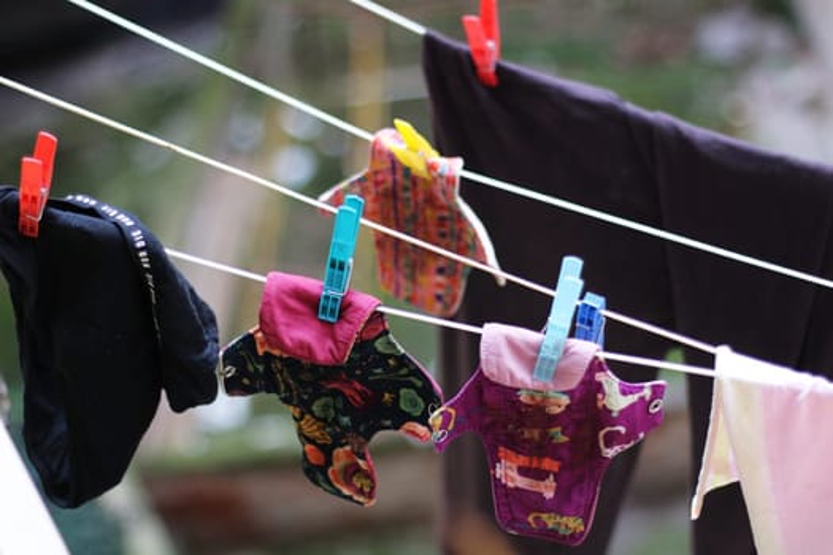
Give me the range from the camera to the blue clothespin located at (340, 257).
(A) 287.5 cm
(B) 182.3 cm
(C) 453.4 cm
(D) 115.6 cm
(D) 115.6 cm
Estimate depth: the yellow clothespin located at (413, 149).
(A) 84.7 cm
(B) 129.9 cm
(B) 129.9 cm
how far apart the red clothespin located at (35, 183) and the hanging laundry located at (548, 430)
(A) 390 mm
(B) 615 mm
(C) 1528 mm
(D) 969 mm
(A) 390 mm
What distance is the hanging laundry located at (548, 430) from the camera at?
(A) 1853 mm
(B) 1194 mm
(B) 1194 mm
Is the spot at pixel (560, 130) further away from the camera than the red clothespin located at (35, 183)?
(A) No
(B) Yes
(B) Yes
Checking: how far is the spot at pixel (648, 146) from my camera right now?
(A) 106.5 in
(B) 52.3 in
(B) 52.3 in
